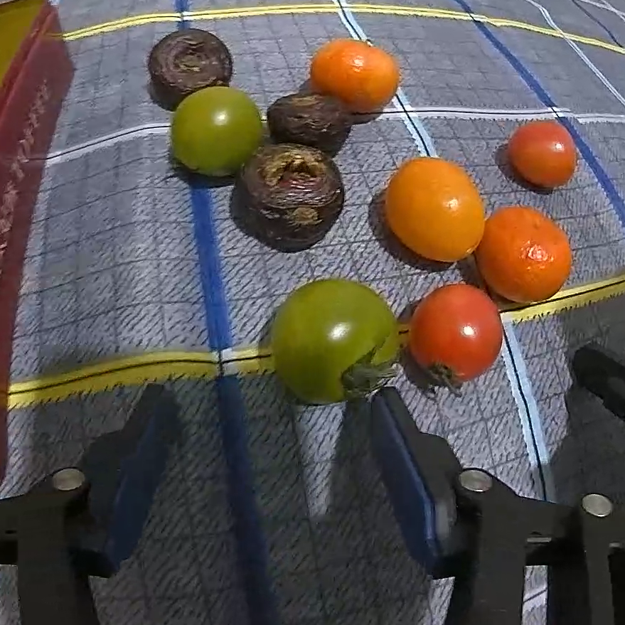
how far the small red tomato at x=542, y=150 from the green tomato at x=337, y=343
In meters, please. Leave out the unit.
0.139
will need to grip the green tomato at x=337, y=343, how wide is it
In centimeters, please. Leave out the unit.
3.5
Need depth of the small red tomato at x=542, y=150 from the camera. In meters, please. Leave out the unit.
0.163
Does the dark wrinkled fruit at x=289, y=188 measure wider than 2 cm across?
yes
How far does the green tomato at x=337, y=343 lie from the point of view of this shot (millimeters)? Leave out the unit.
111
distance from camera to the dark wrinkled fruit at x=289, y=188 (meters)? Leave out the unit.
0.145
